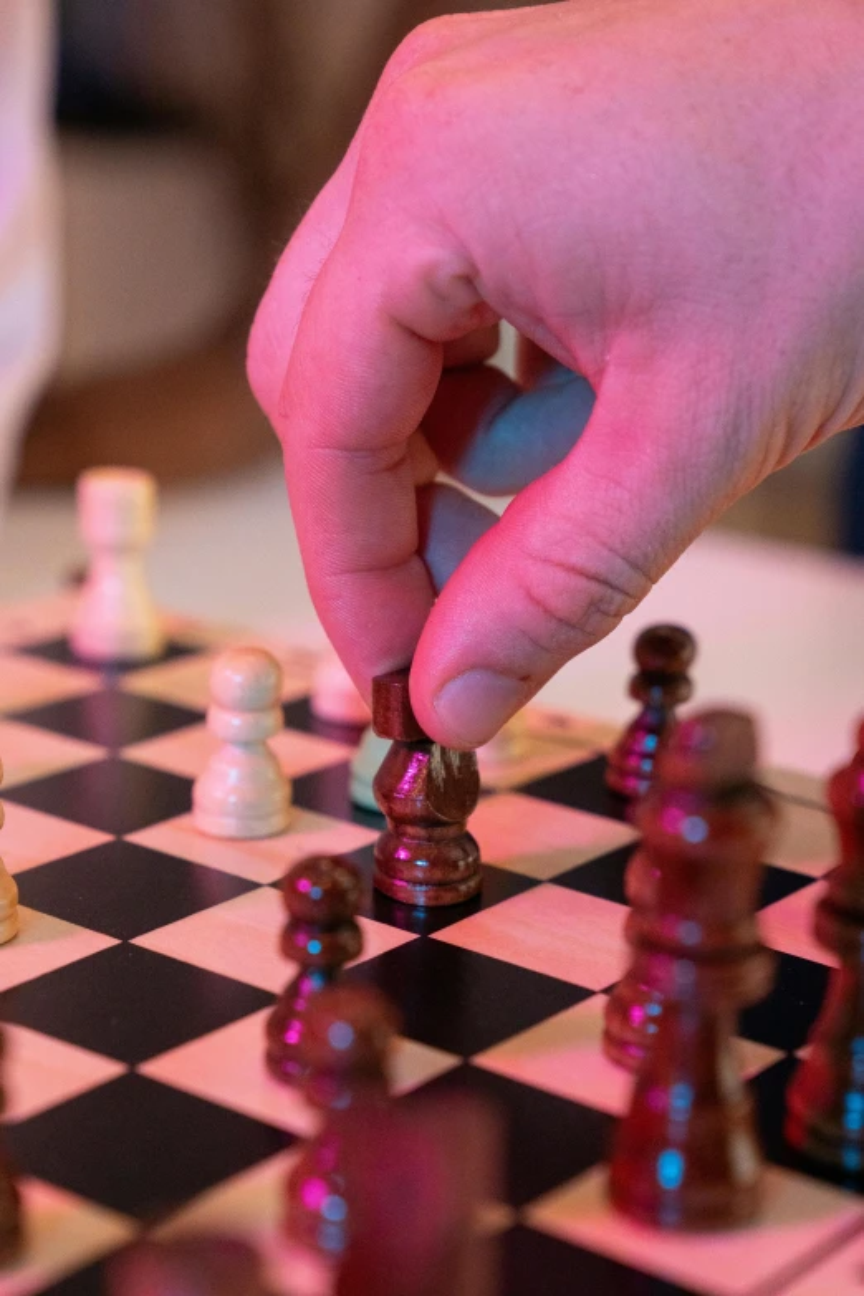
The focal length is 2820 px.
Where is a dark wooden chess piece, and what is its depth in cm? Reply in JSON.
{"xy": [699, 985], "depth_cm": 33.3}
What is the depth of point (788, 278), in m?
0.368
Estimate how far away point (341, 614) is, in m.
0.424
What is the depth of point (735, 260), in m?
0.366
